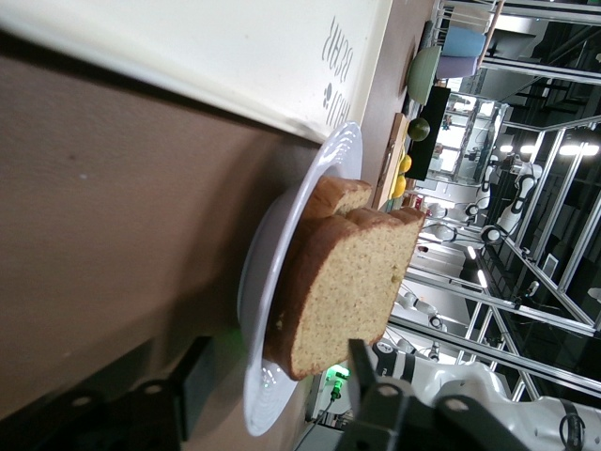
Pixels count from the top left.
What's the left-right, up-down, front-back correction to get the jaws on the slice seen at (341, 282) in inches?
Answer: Right by 1.3 in, up by 1.0 in, forward by 2.3 in
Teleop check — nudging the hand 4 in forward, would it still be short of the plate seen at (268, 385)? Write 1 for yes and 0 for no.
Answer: 0
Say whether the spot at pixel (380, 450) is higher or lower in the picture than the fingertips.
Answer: Lower
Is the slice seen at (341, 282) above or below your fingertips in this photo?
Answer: Above
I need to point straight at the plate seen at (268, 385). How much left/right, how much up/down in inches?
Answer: Left by 0.5 in, down by 1.8 in
